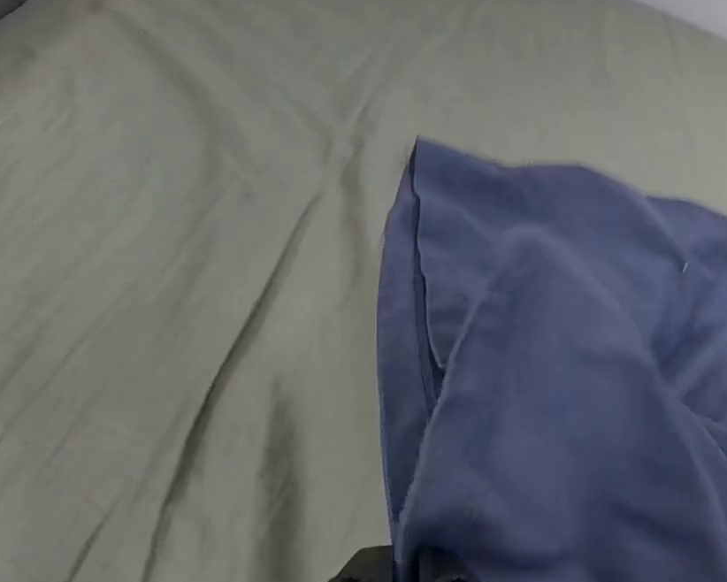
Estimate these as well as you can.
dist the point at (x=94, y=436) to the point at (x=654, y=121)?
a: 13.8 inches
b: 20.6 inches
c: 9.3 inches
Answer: b
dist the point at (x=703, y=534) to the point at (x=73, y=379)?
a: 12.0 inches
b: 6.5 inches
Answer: a
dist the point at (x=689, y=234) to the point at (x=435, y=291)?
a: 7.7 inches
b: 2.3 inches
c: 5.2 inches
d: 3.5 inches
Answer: a
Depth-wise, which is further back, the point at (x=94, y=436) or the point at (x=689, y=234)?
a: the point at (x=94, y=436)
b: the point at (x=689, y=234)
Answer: b
